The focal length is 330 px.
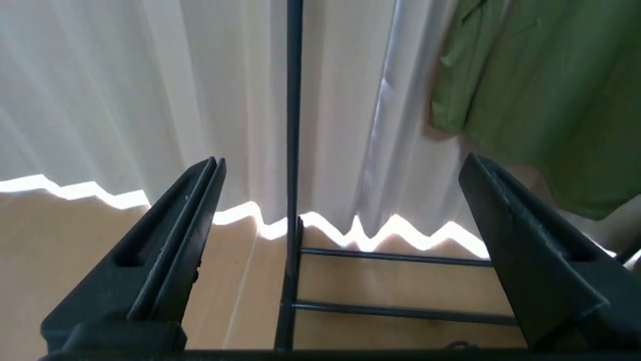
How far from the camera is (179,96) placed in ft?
2.53

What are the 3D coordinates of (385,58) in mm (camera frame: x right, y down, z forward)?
(130, -227, 625)

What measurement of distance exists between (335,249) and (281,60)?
0.55m

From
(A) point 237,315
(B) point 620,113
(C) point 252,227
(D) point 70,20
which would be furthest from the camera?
(C) point 252,227

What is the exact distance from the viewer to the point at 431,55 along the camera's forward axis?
2.060ft

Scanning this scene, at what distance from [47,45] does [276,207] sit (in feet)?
2.10

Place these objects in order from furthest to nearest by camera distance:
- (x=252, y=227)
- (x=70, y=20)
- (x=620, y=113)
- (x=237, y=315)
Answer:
1. (x=252, y=227)
2. (x=237, y=315)
3. (x=70, y=20)
4. (x=620, y=113)

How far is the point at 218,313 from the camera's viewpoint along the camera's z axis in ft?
2.67

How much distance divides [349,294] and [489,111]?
1.791 feet

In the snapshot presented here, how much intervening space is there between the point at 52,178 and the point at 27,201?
132mm

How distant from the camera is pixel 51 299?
32.80 inches

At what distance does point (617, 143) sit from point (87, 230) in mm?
1264

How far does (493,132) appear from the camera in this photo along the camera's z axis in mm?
615

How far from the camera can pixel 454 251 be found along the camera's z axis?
96.5 centimetres

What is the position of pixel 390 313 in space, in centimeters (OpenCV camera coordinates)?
(18.4, 33.7, 81.9)

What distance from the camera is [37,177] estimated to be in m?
1.05

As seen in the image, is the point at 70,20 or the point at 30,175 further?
the point at 30,175

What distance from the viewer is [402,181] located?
874mm

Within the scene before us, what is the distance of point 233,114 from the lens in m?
0.80

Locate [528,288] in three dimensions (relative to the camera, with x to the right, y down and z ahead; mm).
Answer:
(68, 35, 104)

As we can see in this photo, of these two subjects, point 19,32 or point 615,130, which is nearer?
point 615,130

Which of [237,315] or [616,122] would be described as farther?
[237,315]

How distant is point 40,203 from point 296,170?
96.8cm
